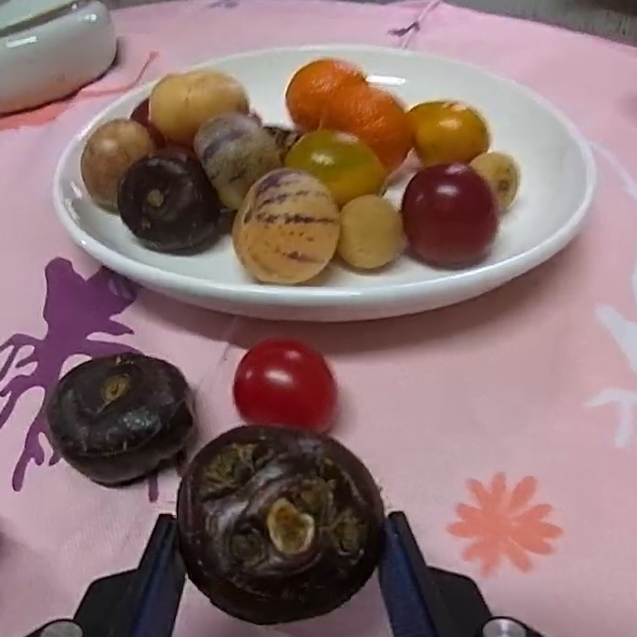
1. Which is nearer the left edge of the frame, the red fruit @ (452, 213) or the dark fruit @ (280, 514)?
The dark fruit.
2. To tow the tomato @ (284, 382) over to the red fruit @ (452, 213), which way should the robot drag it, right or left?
Right.
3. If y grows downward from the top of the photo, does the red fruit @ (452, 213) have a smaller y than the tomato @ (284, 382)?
Yes.
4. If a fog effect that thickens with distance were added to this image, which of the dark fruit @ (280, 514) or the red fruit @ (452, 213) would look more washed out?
The red fruit.
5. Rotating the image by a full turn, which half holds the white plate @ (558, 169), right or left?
Right.
